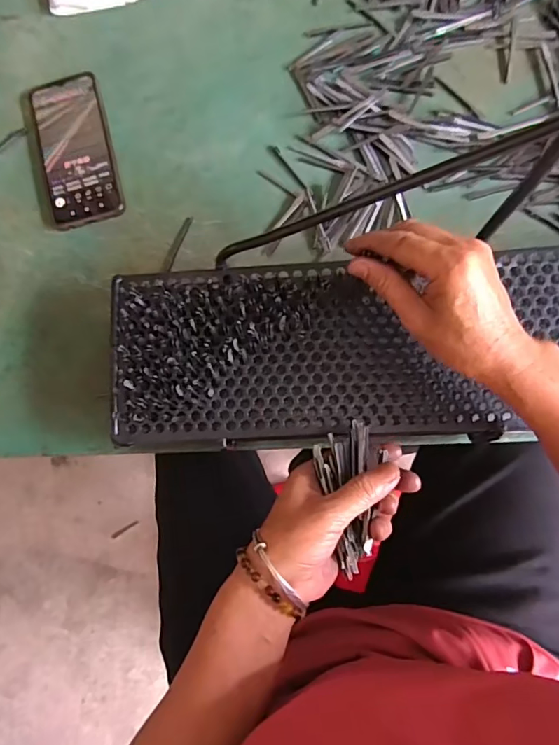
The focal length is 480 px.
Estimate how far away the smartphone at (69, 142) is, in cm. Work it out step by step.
Opposite edges: (58, 79), (90, 223)
Physical size across the line of sight ≈ 15.4 cm
Size in pixels = sqrt((90 - 58)^2 + (223 - 79)^2) = 148 px
Depth = focal length * physical size / size in pixels = 480 * 15.4 / 148 = 49.9 cm
